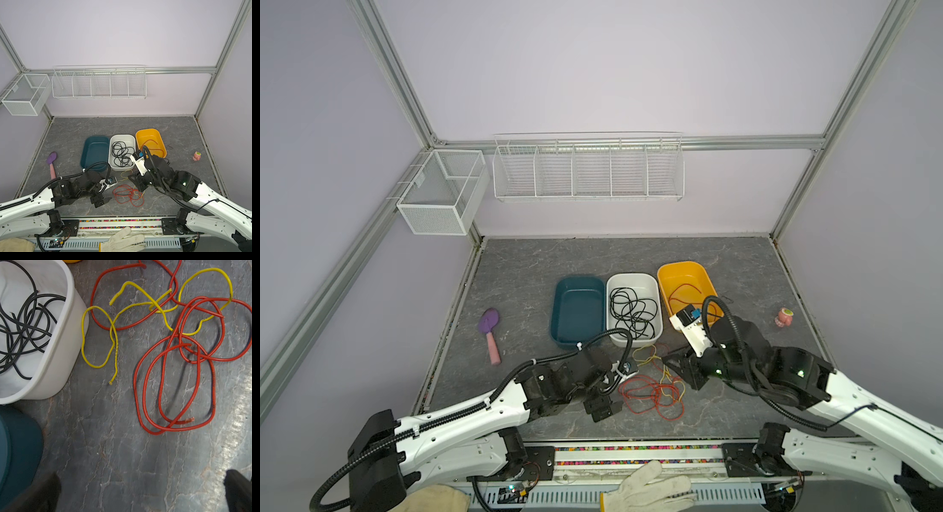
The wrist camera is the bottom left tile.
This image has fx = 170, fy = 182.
**Looking at this photo, what's the depth of the white bin located at (63, 369)?**
approx. 20.2 centimetres

**am i left of the white bin located at (63, 369)**
no

